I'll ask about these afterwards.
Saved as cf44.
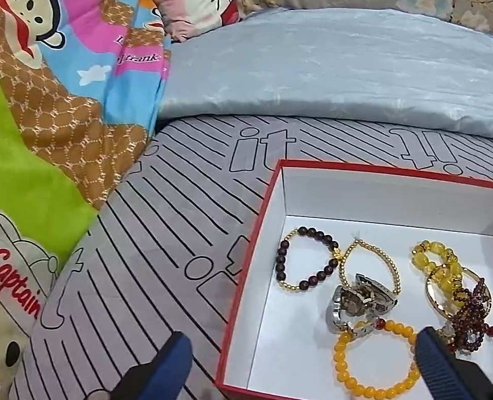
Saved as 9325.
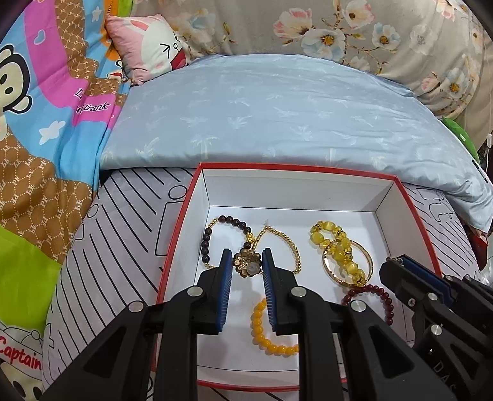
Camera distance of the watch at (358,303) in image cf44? 197 millimeters
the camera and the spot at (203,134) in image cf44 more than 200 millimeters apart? Yes
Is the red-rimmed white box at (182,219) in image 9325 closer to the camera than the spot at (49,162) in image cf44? Yes
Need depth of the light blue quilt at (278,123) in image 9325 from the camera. 306 millimeters
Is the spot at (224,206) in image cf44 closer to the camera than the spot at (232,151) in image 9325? No
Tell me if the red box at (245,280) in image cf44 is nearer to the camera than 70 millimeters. No
